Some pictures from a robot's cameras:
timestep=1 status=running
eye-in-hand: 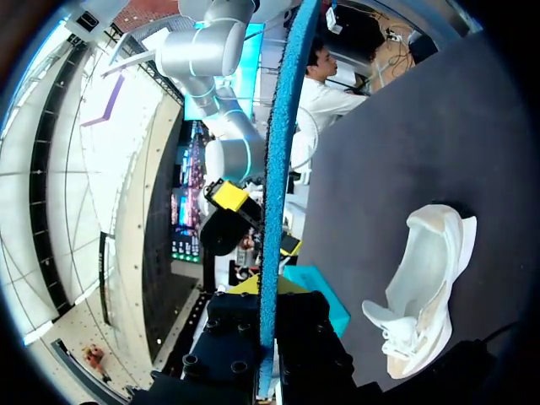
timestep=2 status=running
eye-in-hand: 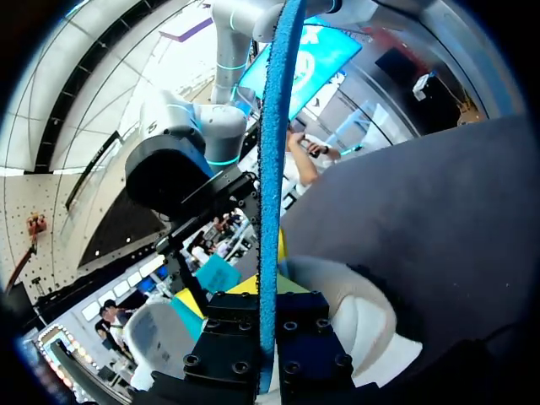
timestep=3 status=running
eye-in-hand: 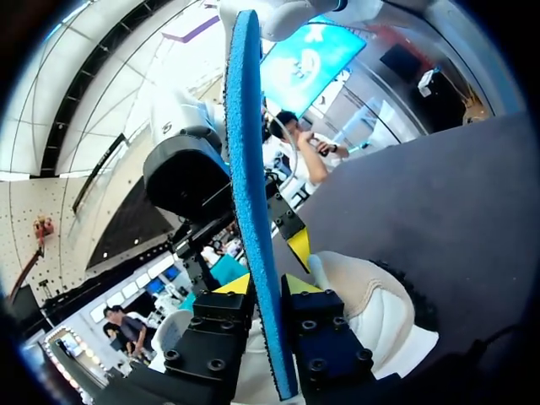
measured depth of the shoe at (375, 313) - 7cm
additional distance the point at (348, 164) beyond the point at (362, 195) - 33cm
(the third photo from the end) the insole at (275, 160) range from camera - 5cm
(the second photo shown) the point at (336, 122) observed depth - 346cm
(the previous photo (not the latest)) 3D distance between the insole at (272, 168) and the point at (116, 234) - 744cm
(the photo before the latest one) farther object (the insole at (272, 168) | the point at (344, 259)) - The point at (344, 259)
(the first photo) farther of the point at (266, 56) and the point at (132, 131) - The point at (132, 131)
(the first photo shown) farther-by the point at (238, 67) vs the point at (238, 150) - 77cm
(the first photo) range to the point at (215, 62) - 25cm
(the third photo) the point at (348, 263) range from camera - 10cm
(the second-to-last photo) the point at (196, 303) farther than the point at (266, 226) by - 9cm
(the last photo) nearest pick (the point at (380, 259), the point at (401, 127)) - The point at (380, 259)
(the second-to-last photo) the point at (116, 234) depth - 477cm
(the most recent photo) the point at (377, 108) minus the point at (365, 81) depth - 63cm
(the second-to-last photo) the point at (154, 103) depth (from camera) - 21cm
